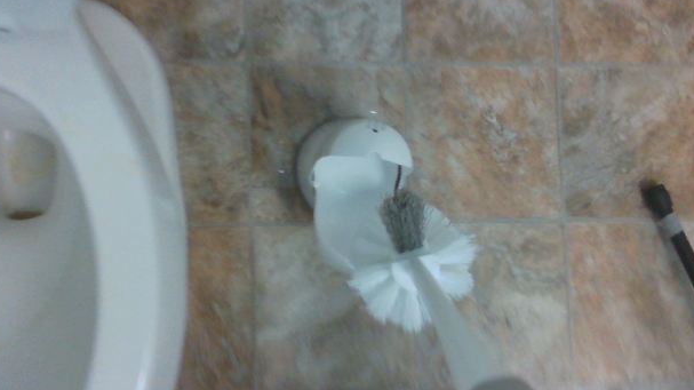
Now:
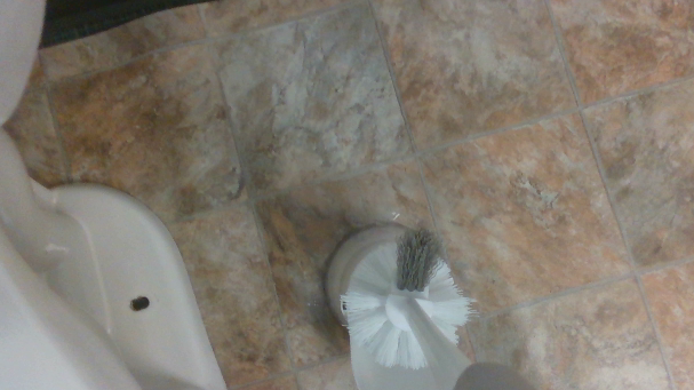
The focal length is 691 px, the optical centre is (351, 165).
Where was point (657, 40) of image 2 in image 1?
[637, 24]
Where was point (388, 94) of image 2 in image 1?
[394, 1]
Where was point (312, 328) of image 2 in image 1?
[275, 193]
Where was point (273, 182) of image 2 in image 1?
[271, 52]
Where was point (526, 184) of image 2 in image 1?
[493, 119]
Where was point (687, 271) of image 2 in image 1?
[606, 228]
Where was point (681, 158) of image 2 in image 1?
[628, 134]
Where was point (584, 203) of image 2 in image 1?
[538, 148]
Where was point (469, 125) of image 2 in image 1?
[459, 51]
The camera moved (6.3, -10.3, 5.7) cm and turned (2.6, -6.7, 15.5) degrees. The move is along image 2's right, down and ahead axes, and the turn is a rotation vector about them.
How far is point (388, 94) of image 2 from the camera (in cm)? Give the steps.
Same point in image 1: (394, 1)
Lens distortion: small
Corrected for the turn = (394, 1) rotated by (-2.6, 6.7, -15.5) degrees = (433, 16)
Disparity in y = 16 - 94 = -78 px
Pixels from centre = 16 - 165 = -149 px
Depth = (focal length * move down - pixels from centre * move ahead) / disparity = (691 * (-10.3) - (-149) * 5.7) / (-78) = (-7117.3 - (-849.3)) / (-78) = -6268 / (-78) = 80.4 cm
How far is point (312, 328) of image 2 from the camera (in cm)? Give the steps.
Same point in image 1: (275, 193)
Lens distortion: small
Corrected for the turn = (275, 193) rotated by (-2.6, 6.7, -15.5) degrees = (369, 232)
Disparity in y = 232 - 328 = -96 px
Pixels from centre = 232 - 165 = 67 px
Depth = (focal length * move down - pixels from centre * move ahead) / disparity = (691 * (-10.3) - 67 * 5.7) / (-96) = (-7117.3 - 381.9) / (-96) = -7499.2 / (-96) = 78.1 cm
